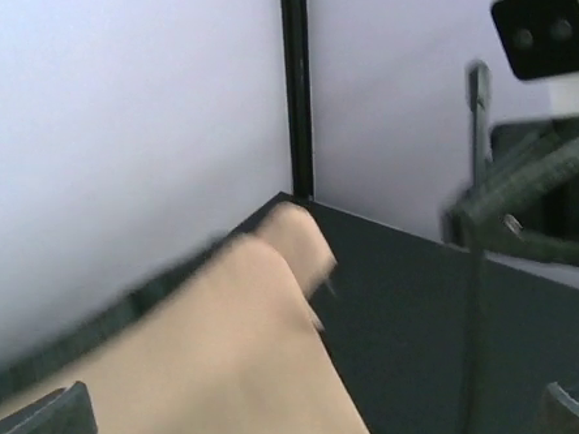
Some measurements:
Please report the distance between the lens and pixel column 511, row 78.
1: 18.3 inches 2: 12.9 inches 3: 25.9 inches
3
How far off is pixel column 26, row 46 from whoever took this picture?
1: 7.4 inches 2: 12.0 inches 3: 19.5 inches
3
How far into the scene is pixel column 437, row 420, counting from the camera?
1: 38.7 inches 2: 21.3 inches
2
